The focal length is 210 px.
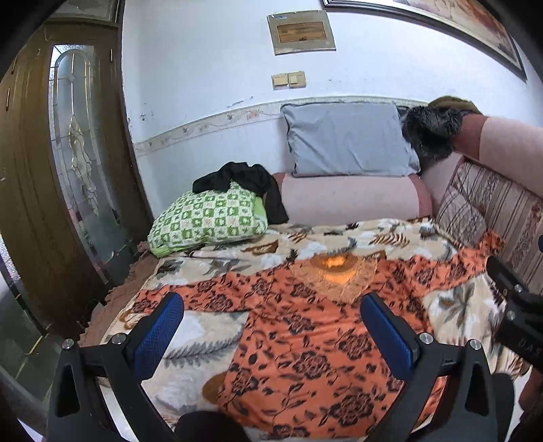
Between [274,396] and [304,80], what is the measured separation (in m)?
1.24

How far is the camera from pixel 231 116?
1004mm

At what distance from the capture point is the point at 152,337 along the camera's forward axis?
73mm

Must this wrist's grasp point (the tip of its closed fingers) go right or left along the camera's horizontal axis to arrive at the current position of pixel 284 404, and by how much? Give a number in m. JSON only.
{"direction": "right", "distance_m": 0.026}

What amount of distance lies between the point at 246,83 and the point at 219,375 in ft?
4.04

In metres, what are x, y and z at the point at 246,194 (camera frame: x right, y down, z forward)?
(-0.104, -0.170, 0.881)

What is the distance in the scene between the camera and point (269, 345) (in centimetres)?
42.3

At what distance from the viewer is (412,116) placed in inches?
28.78

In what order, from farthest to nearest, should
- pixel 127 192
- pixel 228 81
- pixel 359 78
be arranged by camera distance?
pixel 127 192, pixel 228 81, pixel 359 78

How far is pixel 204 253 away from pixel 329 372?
0.62 m

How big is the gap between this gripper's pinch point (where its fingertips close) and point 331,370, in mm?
342

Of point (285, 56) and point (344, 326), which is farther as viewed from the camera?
point (285, 56)

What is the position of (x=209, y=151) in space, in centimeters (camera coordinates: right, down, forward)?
(-35.8, -48.3, 111.8)

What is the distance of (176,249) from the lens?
795 mm

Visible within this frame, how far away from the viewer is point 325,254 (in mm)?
703

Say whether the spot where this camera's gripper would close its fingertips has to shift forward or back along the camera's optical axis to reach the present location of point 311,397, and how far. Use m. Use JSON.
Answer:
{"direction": "forward", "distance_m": 0.169}

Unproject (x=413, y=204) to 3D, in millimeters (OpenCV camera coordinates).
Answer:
(633, -130, 766)

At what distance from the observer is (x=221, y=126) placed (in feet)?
3.41

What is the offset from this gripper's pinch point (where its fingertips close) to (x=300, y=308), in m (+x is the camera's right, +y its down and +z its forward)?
(0.076, 0.155, 0.375)

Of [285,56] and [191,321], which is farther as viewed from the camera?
[285,56]

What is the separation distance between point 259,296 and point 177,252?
1.513 ft

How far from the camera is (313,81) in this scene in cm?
84.7

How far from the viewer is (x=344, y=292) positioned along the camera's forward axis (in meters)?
0.54

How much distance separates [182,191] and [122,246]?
1.758ft

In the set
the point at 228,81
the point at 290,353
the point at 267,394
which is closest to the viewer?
the point at 267,394

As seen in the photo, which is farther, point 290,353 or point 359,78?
point 359,78

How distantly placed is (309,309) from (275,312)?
8.9 centimetres
